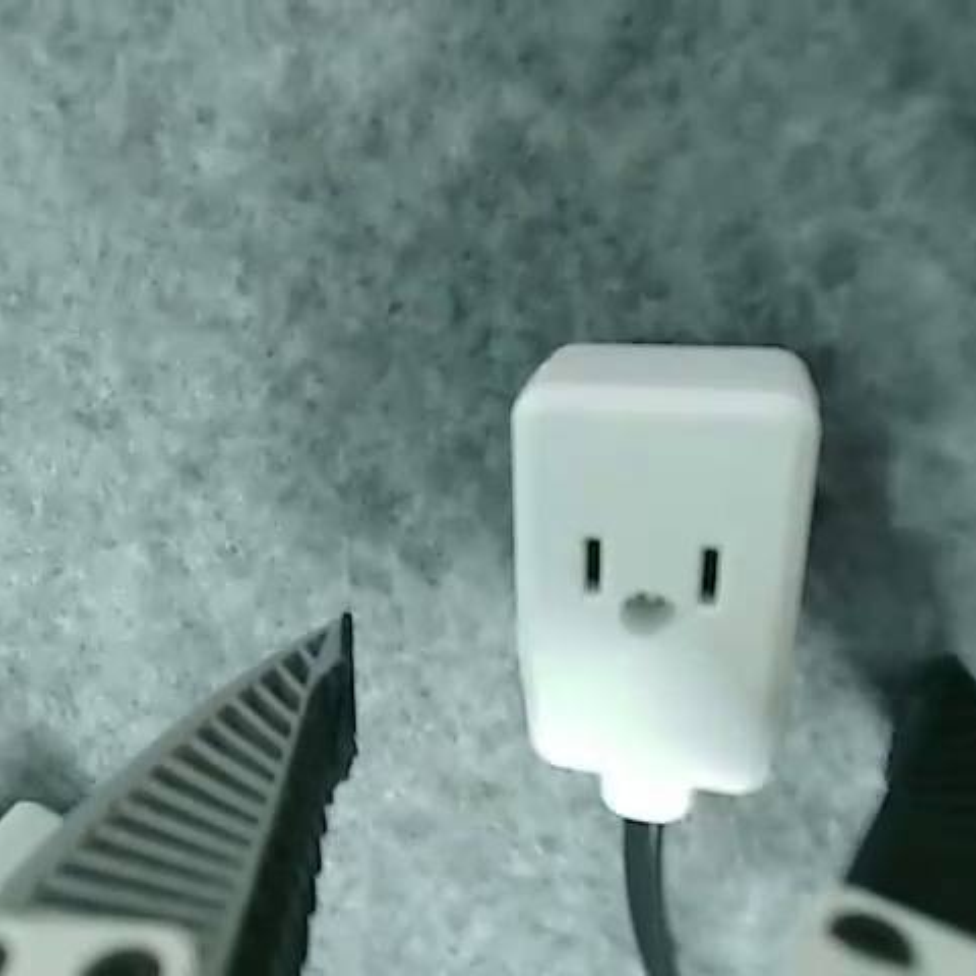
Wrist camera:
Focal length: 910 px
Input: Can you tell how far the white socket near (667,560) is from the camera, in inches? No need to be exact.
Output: 4 inches
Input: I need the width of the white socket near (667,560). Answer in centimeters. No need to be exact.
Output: 3 centimeters
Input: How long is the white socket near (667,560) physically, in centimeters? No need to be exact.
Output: 6 centimeters
